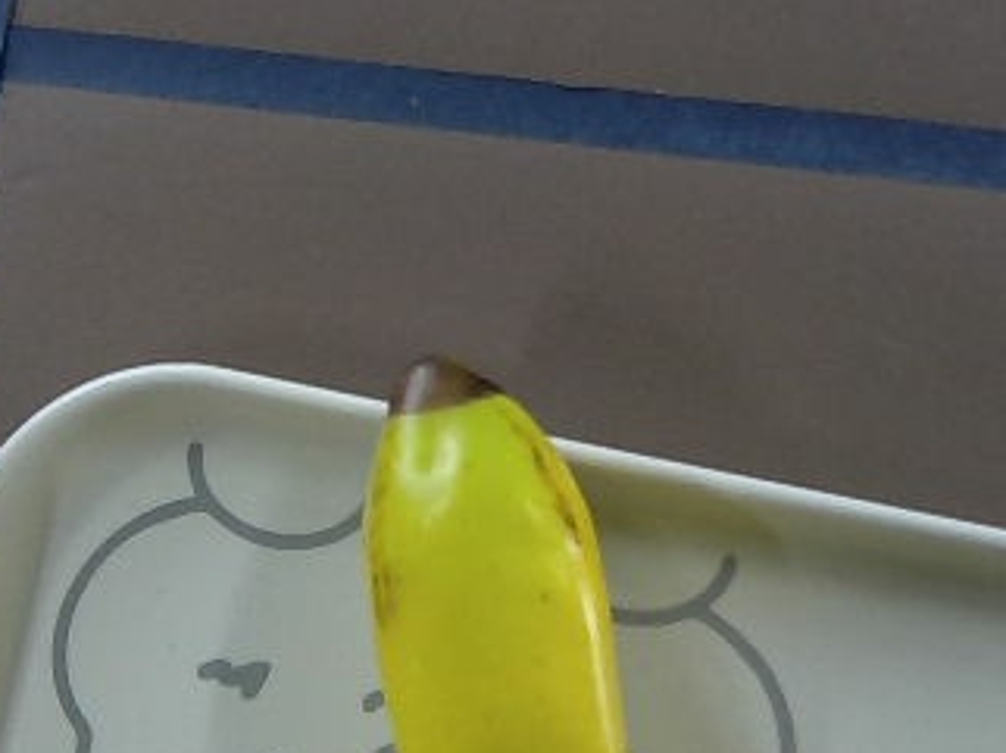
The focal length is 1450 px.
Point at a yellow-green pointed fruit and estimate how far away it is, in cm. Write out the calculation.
Position in the image: (495, 632)
Edge pixels: (394, 732), (621, 703)
Size in the image = sqrt((621 - 394)^2 + (732 - 703)^2) = 229 px
Physical size ≈ 3.0 cm
Depth = focal length * physical size / size in the image = 1450 * 3.0 / 229 = 19.0 cm
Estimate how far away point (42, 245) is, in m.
0.237
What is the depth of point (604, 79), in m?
0.234
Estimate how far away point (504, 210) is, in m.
0.232
